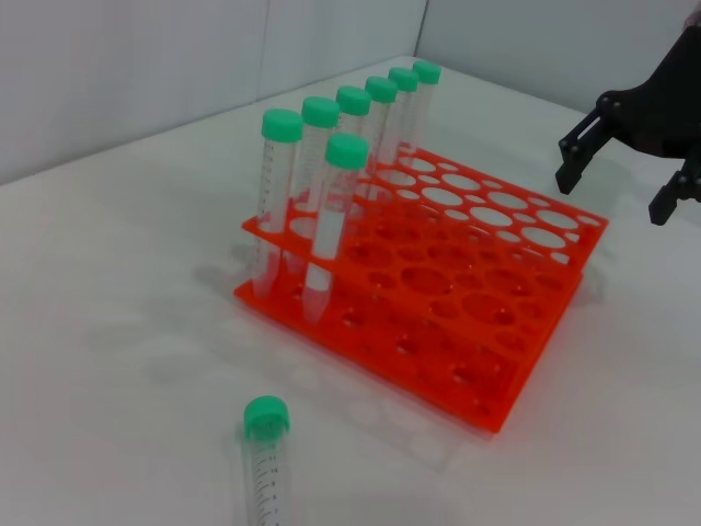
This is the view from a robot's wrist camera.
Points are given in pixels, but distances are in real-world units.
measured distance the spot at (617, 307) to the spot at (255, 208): 273 mm
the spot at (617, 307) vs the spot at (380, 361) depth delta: 118 mm
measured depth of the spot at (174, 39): 542 mm
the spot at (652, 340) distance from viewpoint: 457 mm
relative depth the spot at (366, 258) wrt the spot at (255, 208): -120 mm
